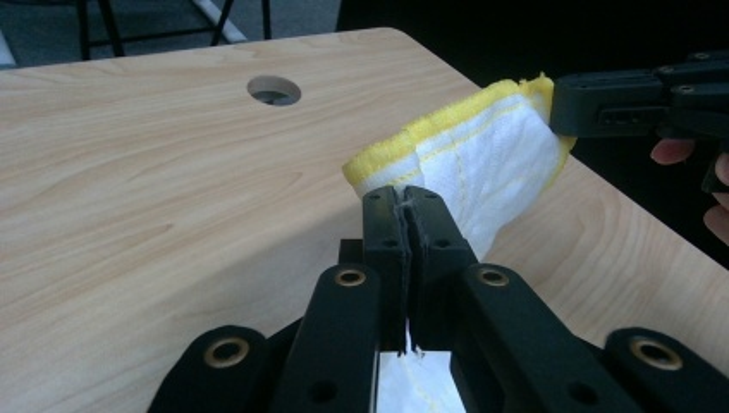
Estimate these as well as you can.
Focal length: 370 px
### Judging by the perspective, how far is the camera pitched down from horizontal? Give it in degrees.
about 46 deg

